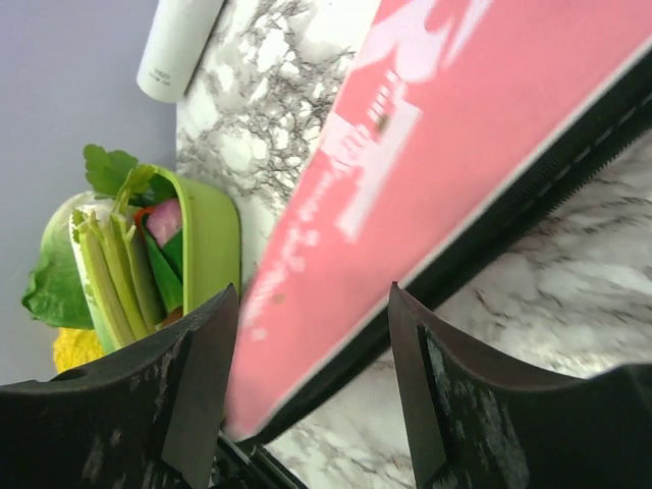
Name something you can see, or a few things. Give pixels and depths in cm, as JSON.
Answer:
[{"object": "white tube", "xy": [177, 46], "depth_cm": 50.8}]

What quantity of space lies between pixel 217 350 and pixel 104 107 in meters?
0.61

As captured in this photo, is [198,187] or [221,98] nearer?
[198,187]

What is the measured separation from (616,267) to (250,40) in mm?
425

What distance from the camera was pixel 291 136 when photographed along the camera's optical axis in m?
0.41

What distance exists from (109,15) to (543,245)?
66.0cm

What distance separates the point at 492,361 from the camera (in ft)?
0.27

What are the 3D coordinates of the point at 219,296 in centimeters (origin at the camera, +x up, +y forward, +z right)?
(-1.7, 13.8, -3.8)

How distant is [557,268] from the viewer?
0.736ft

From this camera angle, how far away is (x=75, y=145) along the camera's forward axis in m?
0.57

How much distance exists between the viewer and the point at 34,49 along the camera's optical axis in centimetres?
53.0

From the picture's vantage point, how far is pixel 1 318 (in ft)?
1.80

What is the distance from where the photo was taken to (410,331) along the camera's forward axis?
11.0 centimetres

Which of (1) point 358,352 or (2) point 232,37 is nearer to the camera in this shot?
(1) point 358,352

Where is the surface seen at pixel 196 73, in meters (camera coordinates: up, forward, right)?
(0.246, 0.565, -0.189)

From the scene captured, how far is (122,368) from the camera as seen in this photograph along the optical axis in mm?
79

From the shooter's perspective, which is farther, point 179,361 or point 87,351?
point 87,351

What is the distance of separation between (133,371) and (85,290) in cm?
46.4
